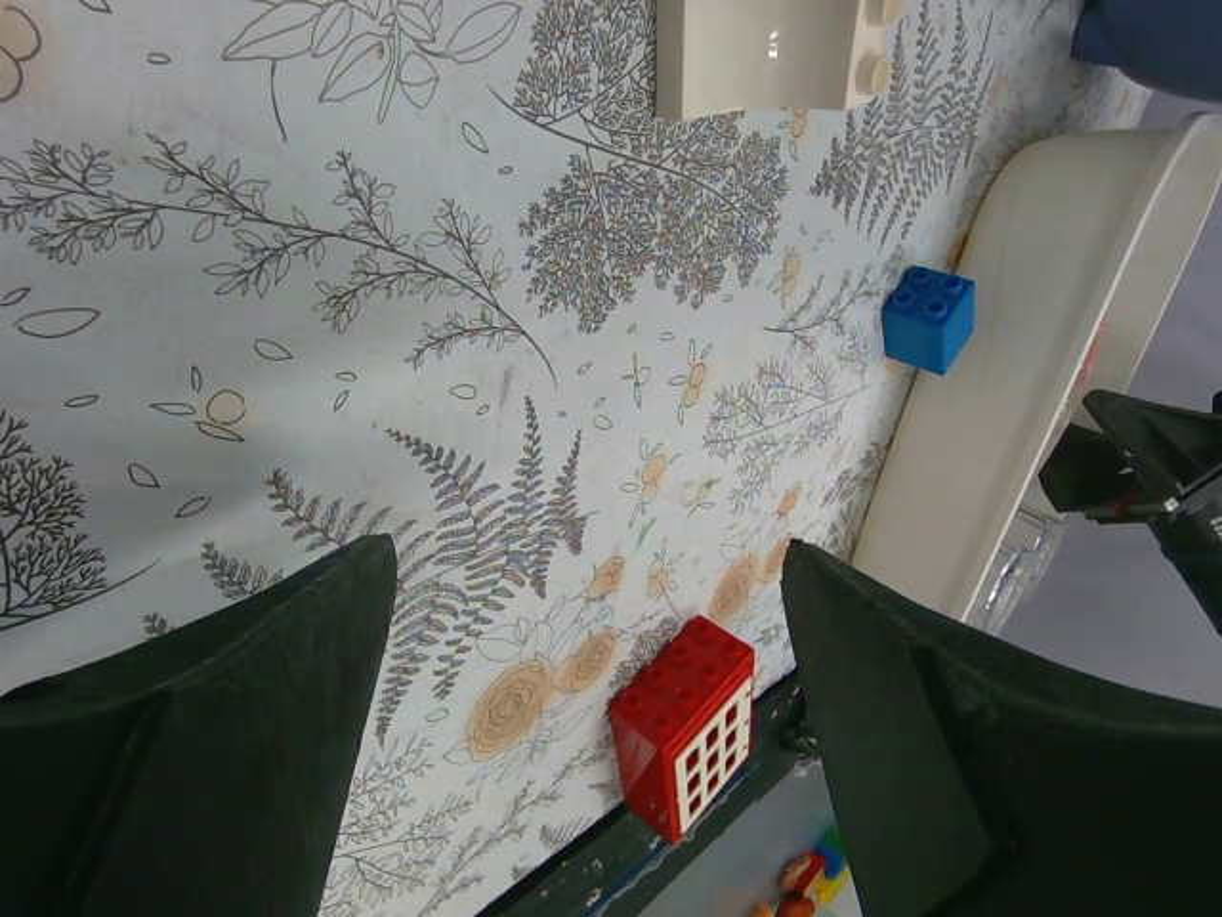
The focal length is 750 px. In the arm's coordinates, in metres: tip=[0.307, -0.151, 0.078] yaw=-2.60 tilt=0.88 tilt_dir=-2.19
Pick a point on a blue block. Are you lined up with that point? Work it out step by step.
Blue block: pixel (930, 306)
Going straight down, the gripper lands at: (409, 451)
Error right in the picture ≈ 0.272 m
Error up in the picture ≈ -0.031 m (as if seen from straight overhead; perspective puts the point's pixel above the landing spot)
Picture right, in the arm's axes = (cos(yaw), sin(yaw)) = (cos(-2.60), sin(-2.60)) = (-0.857, -0.516)
Picture up, in the arm's axes = (-sin(yaw), cos(yaw)) = (0.516, -0.857)
Move = error right × picture right + error up × picture up = 0.272 × (-0.857, -0.516) + (-0.031) × (0.516, -0.857) = (-0.249, -0.114) m
Goal = tip + move = (0.307, -0.151) + (-0.249, -0.114) = (0.058, -0.265) m
Length of the move = √((-0.249)² + (-0.114)²) = 0.274 m
Lined up (within 0.02 m)? 0.274 ≥ 0.02, so no
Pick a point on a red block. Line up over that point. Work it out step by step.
Red block: pixel (680, 721)
Going straight down, the gripper lands at: (409, 451)
Error right in the picture ≈ 0.091 m
Error up in the picture ≈ -0.161 m
Picture right, in the arm's axes = (cos(yaw), sin(yaw)) = (cos(-2.60), sin(-2.60)) = (-0.857, -0.516)
Picture up, in the arm's axes = (-sin(yaw), cos(yaw)) = (0.516, -0.857)
Move = error right × picture right + error up × picture up = 0.091 × (-0.857, -0.516) + (-0.161) × (0.516, -0.857) = (-0.161, 0.091) m
Goal = tip + move = (0.307, -0.151) + (-0.161, 0.091) = (0.146, -0.060) m
Length of the move = √((-0.161)² + 0.091²) = 0.185 m
Lined up already (within 0.02 m)? 0.185 ≥ 0.02, so no
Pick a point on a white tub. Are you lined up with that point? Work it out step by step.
White tub: pixel (1089, 224)
Going straight down, the gripper lands at: (409, 451)
Error right in the picture ≈ 0.342 m
Error up in the picture ≈ 0.003 m
Picture right, in the arm's axes = (cos(yaw), sin(yaw)) = (cos(-2.60), sin(-2.60)) = (-0.857, -0.516)
Picture up, in the arm's axes = (-sin(yaw), cos(yaw)) = (0.516, -0.857)
Move = error right × picture right + error up × picture up = 0.342 × (-0.857, -0.516) + 0.003 × (0.516, -0.857) = (-0.292, -0.179) m
Goal = tip + move = (0.307, -0.151) + (-0.292, -0.179) = (0.015, -0.330) m
Length of the move = √((-0.292)² + (-0.179)²) = 0.342 m
Lined up (within 0.02 m)? 0.342 ≥ 0.02, so no
